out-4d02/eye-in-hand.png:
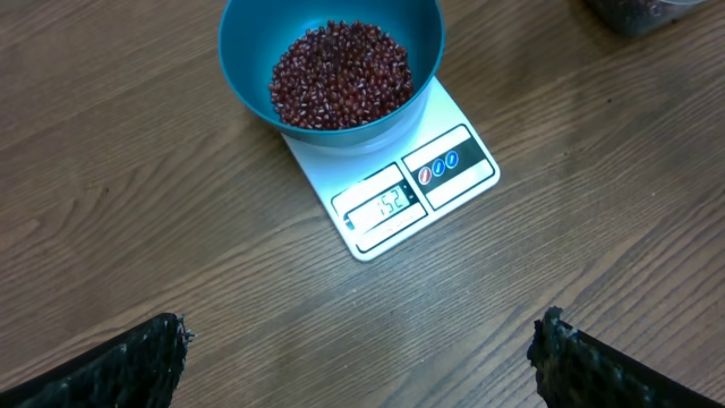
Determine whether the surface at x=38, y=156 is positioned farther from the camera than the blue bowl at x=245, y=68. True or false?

True

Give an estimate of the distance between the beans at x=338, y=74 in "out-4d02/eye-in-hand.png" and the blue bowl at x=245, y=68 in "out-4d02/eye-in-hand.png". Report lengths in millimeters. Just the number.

78

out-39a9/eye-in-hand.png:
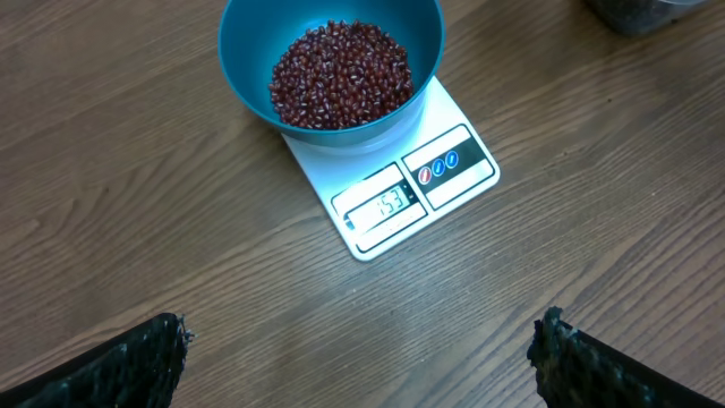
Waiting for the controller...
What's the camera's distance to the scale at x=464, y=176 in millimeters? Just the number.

328

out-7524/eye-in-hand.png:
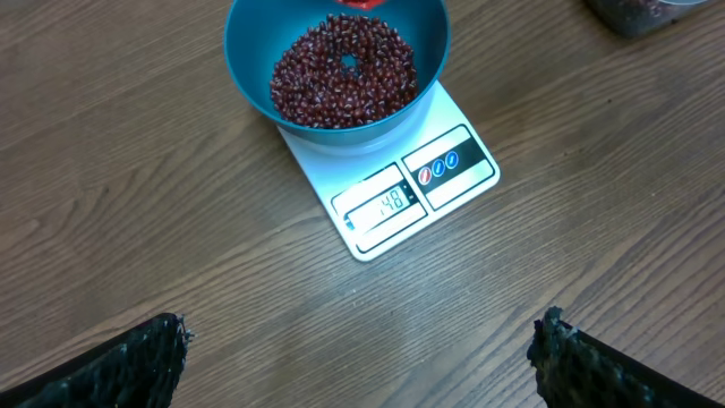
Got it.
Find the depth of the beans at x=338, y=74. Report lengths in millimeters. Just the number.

322

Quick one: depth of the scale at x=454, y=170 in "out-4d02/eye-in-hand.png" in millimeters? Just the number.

328

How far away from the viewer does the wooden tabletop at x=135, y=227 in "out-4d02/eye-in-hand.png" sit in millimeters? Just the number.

342

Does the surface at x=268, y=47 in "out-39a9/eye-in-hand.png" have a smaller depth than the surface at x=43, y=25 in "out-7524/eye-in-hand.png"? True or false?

True

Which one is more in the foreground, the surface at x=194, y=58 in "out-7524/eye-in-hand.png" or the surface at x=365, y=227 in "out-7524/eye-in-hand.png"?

surface at x=365, y=227 in "out-7524/eye-in-hand.png"

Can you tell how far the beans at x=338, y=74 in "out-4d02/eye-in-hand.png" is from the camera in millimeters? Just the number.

317

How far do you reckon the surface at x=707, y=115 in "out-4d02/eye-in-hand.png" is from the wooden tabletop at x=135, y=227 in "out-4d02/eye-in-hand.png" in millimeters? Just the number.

559

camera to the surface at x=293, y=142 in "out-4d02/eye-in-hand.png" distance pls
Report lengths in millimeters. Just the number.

334

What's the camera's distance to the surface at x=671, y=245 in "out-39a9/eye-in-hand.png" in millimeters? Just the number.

323

